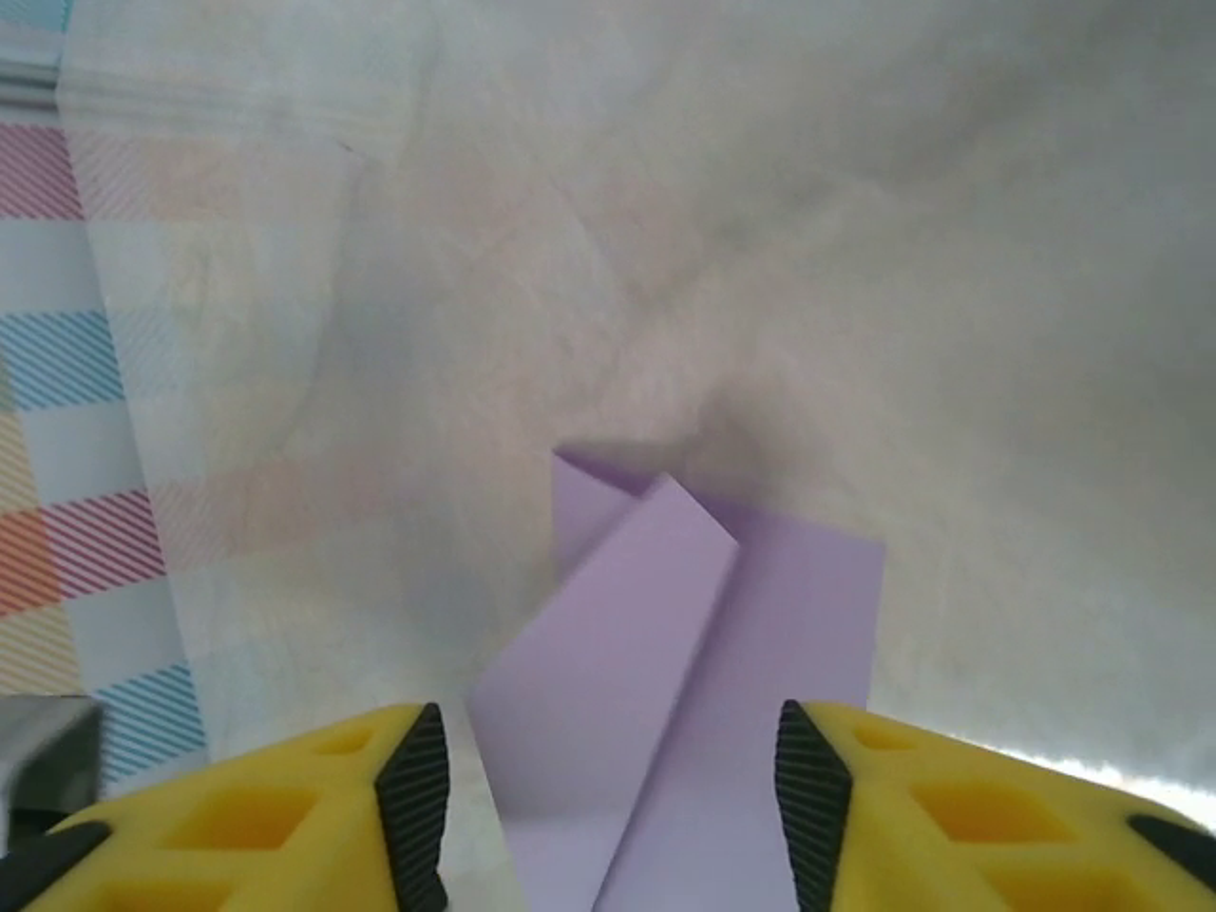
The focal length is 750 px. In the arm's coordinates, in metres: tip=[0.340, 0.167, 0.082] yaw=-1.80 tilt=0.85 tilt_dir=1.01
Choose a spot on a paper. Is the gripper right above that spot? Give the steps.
Paper: at (787, 627)
Spot straight below the gripper: (889, 584)
Error right in the picture ≈ -0.023 m
Error up in the picture ≈ -0.017 m
Picture right, in the arm's axes = (cos(yaw), sin(yaw)) = (cos(-1.80), sin(-1.80)) = (-0.227, -0.974)
Picture up, in the arm's axes = (-sin(yaw), cos(yaw)) = (0.974, -0.227)
Move = error right · picture right + error up · picture up = -0.023 · (-0.227, -0.974) + (-0.017) · (0.974, -0.227) = (-0.011, 0.026) m
Target = tip + move = (0.340, 0.167) + (-0.011, 0.026) = (0.329, 0.193) m
Distance to move = √((-0.011)² + 0.026²) = 0.028 m
Lined up (within 0.02 m)? 0.028 ≥ 0.02, so no
